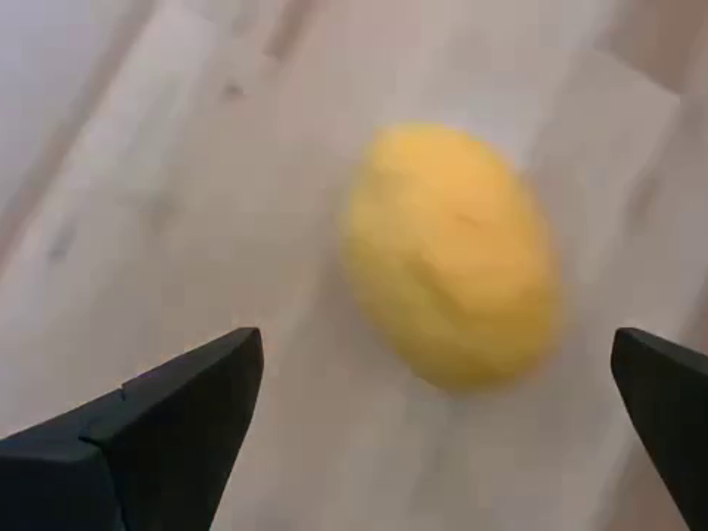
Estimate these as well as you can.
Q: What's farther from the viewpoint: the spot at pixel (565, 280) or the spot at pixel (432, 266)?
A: The spot at pixel (565, 280)
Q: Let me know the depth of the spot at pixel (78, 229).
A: About 0.163 meters
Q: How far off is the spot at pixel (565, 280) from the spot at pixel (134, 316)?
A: About 0.152 meters
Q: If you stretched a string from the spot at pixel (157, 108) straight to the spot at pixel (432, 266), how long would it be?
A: About 0.110 meters
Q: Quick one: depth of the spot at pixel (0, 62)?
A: About 0.162 meters
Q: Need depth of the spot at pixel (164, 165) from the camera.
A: About 0.165 meters
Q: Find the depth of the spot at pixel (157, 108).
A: About 0.164 meters
